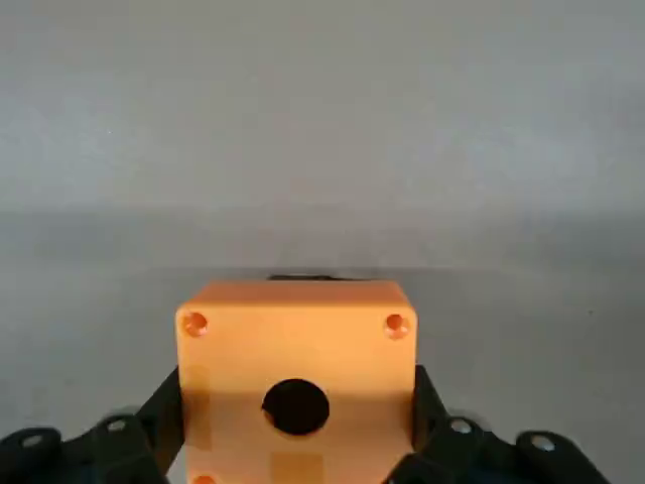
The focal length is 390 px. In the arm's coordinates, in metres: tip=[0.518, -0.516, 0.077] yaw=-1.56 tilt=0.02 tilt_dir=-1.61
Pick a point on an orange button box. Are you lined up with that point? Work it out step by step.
Orange button box: pixel (296, 375)
Where the gripper would land: (303, 374)
Offset right in the image ≈ 0.000 m
Offset up in the image ≈ 0.014 m
Image right, in the arm's axes = (cos(yaw), sin(yaw)) = (cos(-1.56), sin(-1.56)) = (0.011, -1.000)
Image up, in the arm's axes = (-sin(yaw), cos(yaw)) = (1.000, 0.011)
Move = offset right × image right + offset up × image up = 0.000 × (0.011, -1.000) + 0.014 × (1.000, 0.011) = (0.014, 0.000) m
New position = tip + move = (0.518, -0.516) + (0.014, 0.000) = (0.532, -0.516) m
Distance to move = √(0.014² + 0.000²) = 0.014 m
Lined up (within 0.02 m)? 0.014 < 0.02, so yes
